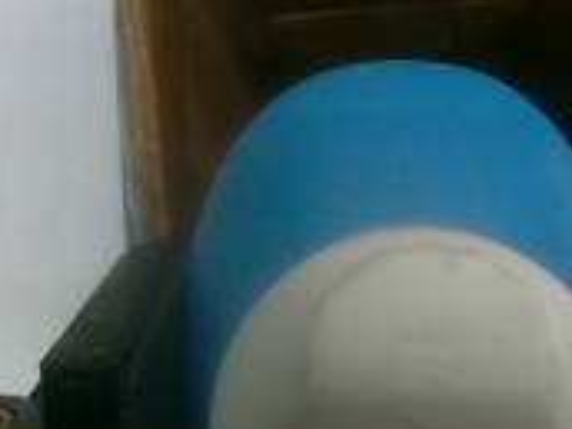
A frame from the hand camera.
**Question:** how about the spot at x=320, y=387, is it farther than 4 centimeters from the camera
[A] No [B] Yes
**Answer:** B

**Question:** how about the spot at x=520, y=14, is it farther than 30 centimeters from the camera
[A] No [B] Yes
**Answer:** A

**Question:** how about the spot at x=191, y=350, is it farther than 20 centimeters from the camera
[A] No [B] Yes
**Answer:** A

